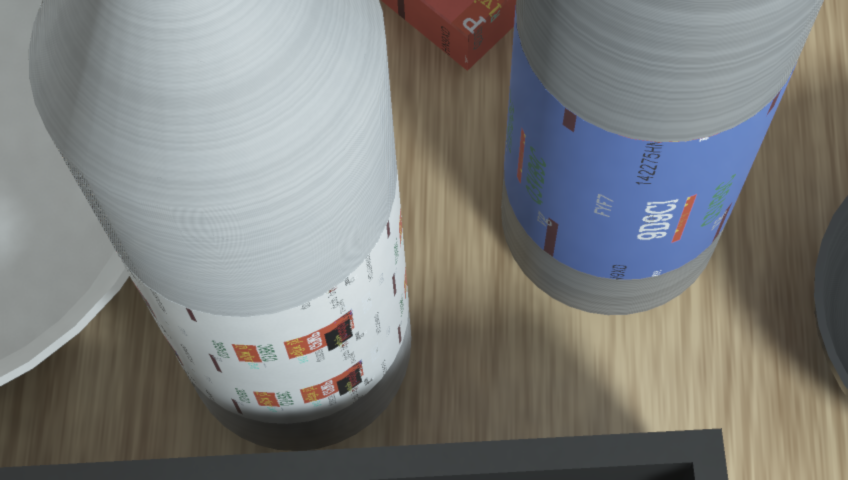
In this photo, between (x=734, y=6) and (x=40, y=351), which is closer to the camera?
(x=734, y=6)

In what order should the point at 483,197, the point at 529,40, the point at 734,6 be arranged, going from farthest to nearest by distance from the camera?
the point at 483,197
the point at 529,40
the point at 734,6

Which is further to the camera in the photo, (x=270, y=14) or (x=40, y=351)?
(x=40, y=351)

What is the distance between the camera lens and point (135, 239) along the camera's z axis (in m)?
0.38

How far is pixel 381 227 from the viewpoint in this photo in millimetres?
423

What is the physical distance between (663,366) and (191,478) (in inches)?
7.60

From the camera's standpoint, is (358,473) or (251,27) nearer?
(251,27)

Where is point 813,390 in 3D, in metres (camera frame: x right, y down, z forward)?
(0.150, 0.058, 0.566)

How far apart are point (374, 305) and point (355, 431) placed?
11.1 cm

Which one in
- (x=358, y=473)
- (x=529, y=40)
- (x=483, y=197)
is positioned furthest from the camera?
(x=483, y=197)

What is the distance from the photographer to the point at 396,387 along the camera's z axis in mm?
563

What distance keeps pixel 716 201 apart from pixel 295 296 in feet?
0.53

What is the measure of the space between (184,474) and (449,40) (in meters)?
0.22

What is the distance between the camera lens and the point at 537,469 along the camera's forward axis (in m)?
0.48

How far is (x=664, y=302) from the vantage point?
0.58 meters

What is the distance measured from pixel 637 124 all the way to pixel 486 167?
18.1 cm

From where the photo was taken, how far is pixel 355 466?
48.2 cm

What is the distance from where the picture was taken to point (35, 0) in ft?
2.08

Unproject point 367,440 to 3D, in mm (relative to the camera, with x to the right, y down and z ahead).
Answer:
(-22, 76, 562)

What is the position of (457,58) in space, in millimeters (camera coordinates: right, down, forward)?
(14, -76, 619)

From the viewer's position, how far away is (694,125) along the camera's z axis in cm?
42.7

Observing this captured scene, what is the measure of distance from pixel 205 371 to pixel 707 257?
202 mm

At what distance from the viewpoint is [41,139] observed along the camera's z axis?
23.98 inches
